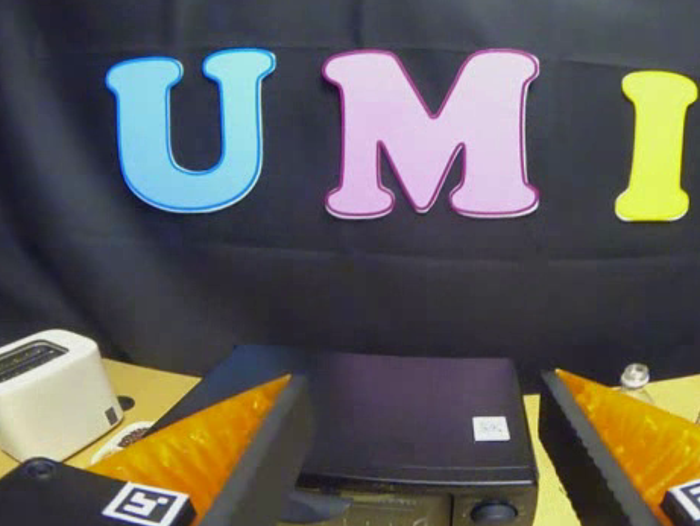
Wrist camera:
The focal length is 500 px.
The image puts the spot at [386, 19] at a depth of 0.728 metres.
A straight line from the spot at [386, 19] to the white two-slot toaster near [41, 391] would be 0.812 metres long.
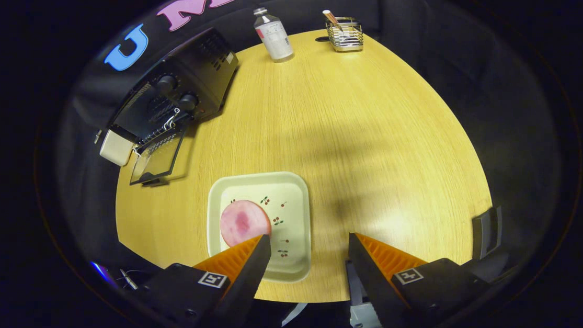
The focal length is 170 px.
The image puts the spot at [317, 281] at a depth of 0.158 metres.
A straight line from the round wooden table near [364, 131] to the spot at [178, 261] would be 0.440 metres long.
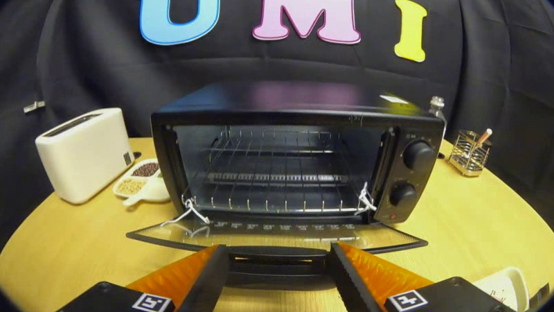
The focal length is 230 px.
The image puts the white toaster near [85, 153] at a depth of 0.305 metres.
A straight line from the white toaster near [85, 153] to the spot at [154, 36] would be 0.505 metres long.
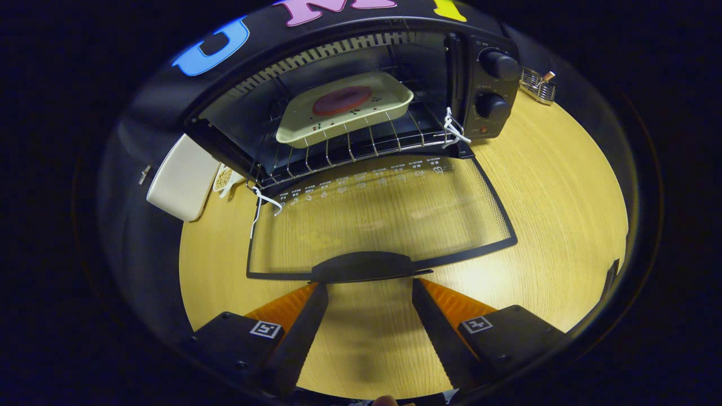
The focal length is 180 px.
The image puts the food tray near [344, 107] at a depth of 0.167 metres.
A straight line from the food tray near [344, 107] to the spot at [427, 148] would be 0.102 metres long.
